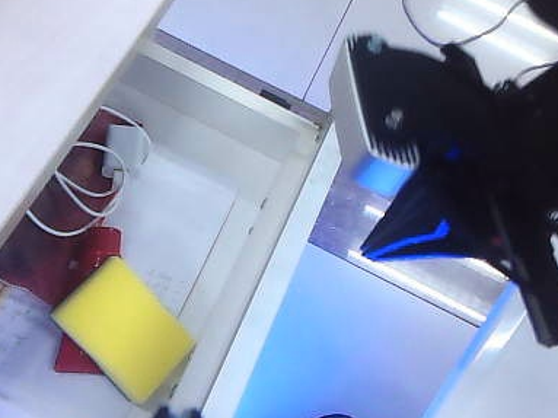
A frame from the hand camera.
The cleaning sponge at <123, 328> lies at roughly 54.1 cm from the camera.
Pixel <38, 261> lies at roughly 57.3 cm from the camera.
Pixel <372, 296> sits 130.3 cm from the camera.
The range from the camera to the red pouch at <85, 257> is 58.3 cm.
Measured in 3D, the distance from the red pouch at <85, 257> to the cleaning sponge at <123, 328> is 8.2 cm.
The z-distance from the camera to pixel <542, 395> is 47.5 cm.
